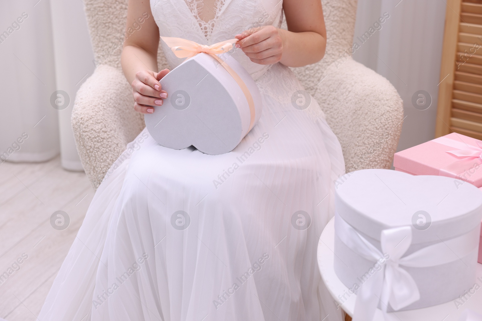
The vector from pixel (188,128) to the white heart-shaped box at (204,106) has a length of 0.05 m.
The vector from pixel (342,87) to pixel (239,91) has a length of 0.38 m.
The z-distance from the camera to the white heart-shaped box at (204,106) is 1.20 m.
